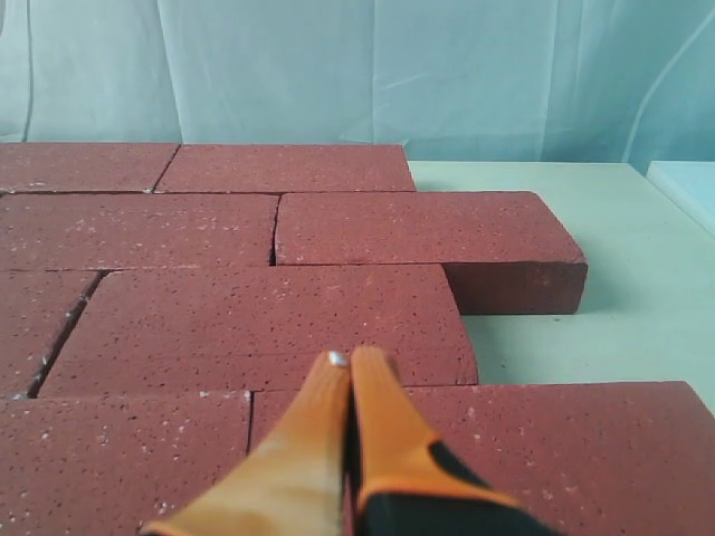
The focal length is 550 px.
1. How big is the sideways gap from the hand to the paved brick at (97,231), and which way in centimeters?
The arm's lateral step to align the jaws with the paved brick at (97,231) is 19.7 cm left.
